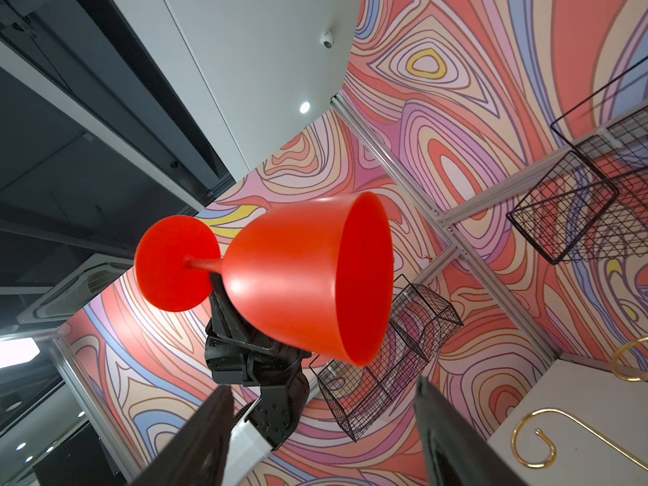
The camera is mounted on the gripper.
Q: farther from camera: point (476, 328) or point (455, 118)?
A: Point (476, 328)
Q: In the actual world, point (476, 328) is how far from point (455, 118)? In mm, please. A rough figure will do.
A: 552 millimetres
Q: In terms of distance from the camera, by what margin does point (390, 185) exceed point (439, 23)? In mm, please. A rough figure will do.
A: 354 millimetres
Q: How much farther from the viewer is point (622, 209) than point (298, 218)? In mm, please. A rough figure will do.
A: 304 millimetres
